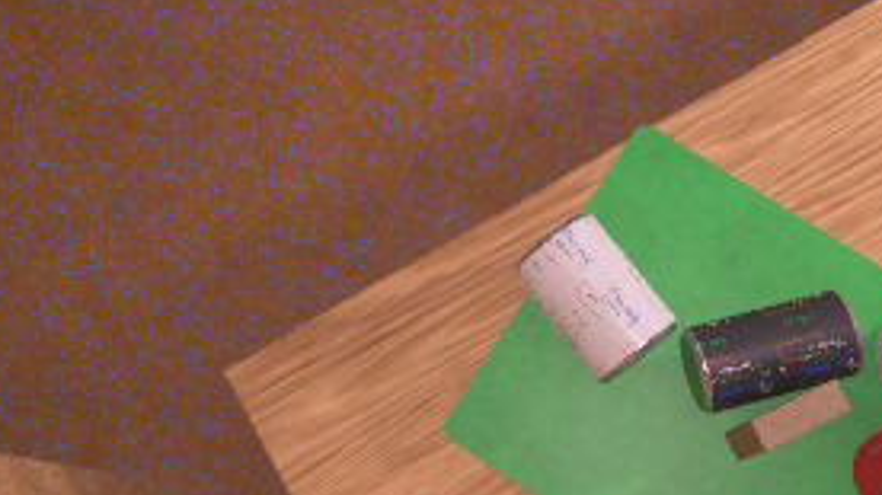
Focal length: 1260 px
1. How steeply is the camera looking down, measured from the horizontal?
about 77 degrees
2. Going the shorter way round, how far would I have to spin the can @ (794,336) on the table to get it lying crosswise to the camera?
about 14 degrees
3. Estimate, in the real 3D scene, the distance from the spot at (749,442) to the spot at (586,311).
about 14.7 centimeters
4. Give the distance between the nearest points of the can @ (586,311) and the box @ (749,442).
about 8.2 centimeters
